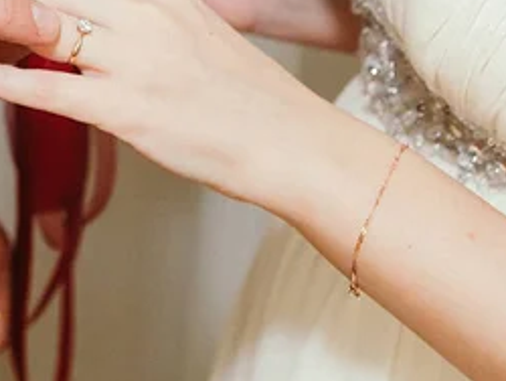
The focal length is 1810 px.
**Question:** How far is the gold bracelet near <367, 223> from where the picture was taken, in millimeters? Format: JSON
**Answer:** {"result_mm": 608}

